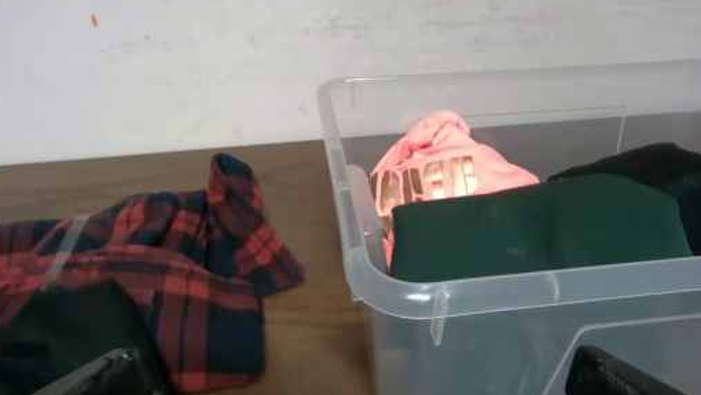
Suppose the plaid cloth at 197,258 gets bumped leftward in the photo. Does that move it toward the centre?

no

Scanning the photo from its right edge to its left, does the centre come after or before the plaid cloth at 197,258?

before

